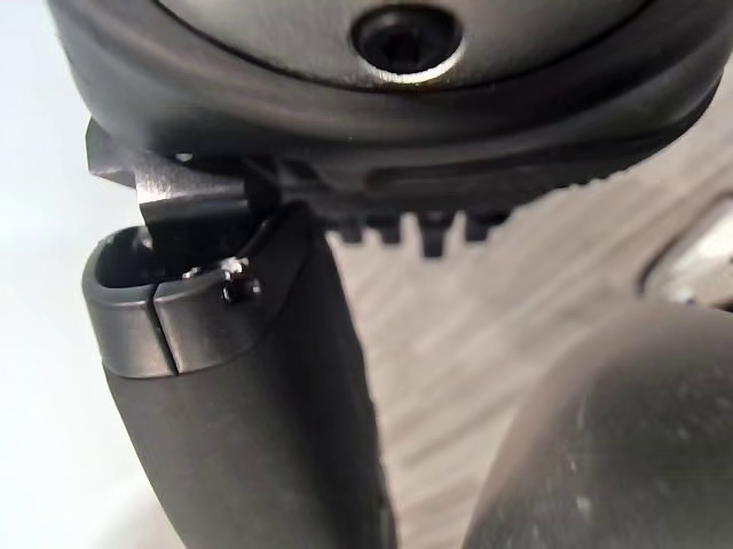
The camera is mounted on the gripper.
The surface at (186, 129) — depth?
~5.0 cm
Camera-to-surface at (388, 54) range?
~4.4 cm
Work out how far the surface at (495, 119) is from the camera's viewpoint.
~4.8 cm
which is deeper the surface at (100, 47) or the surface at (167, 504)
the surface at (167, 504)
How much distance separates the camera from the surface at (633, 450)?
~9.3 cm
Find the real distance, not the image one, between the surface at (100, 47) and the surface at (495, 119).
~5.0 cm
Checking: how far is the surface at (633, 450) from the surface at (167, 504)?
~11.2 cm
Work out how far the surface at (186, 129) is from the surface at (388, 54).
~3.0 cm
